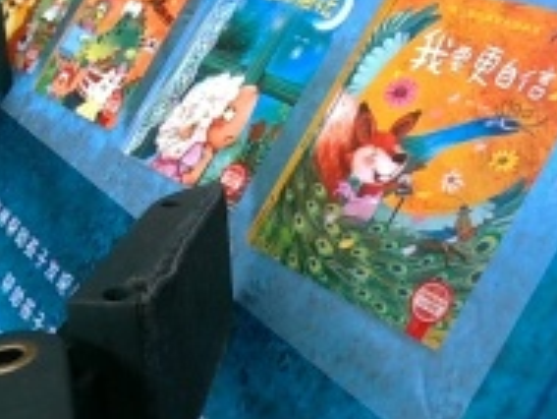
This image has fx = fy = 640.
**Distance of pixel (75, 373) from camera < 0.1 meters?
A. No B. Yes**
B

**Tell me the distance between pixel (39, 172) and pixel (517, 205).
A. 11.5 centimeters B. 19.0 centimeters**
A

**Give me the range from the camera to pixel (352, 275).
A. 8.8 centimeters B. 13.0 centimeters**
A

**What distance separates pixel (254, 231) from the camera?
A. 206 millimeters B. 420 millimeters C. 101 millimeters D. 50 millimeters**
C

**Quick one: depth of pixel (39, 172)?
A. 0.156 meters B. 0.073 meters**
A

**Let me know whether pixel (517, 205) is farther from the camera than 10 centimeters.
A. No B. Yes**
A

